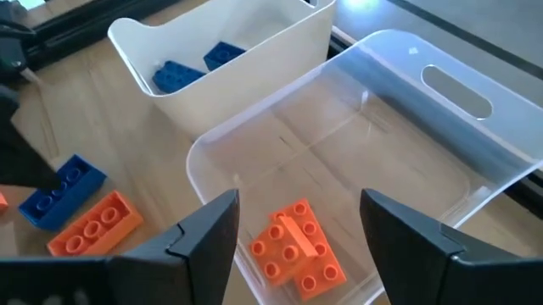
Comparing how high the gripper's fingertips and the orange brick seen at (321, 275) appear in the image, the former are higher.
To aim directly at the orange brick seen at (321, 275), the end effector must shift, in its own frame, down.
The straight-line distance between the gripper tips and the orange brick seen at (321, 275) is 10.4 centimeters.
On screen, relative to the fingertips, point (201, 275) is lower.
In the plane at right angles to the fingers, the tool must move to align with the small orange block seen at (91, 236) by 16.2 centimeters to the left and 8.6 centimeters down.
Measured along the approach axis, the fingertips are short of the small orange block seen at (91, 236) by 8.7 centimeters.
